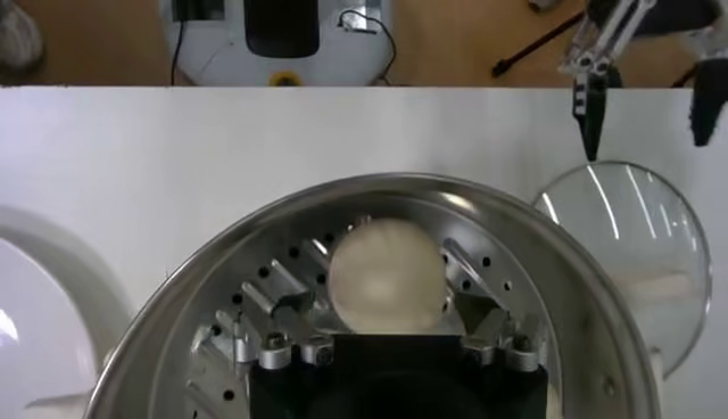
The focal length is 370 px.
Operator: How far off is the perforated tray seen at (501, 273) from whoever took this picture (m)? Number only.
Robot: 0.270
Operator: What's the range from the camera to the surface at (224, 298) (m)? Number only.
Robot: 0.229
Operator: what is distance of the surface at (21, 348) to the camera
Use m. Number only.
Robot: 0.326
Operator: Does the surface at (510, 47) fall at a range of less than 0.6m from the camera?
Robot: No.
